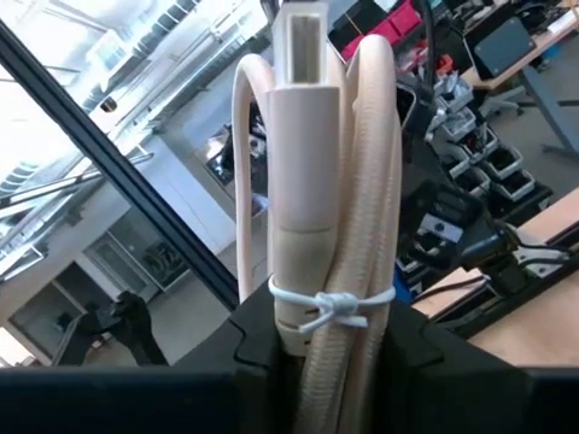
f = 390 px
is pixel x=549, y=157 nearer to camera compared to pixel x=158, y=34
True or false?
true
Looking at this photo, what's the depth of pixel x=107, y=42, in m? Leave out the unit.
3.71
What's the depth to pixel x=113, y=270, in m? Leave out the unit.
5.05
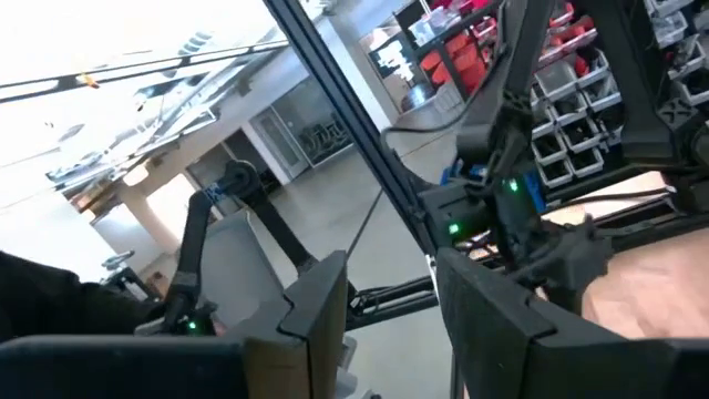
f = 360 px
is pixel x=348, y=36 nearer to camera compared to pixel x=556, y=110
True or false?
false
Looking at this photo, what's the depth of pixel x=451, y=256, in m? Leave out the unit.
0.10
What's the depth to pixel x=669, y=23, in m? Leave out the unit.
1.63
